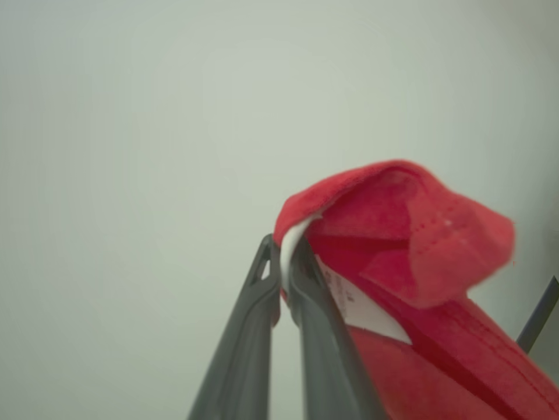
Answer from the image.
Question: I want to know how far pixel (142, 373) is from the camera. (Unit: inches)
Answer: approximately 20.2 inches

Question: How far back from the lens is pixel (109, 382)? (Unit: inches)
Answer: approximately 19.5 inches

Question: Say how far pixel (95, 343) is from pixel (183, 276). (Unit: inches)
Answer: approximately 7.5 inches

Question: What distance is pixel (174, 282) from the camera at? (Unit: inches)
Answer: approximately 22.1 inches

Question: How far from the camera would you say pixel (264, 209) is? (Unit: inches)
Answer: approximately 24.1 inches

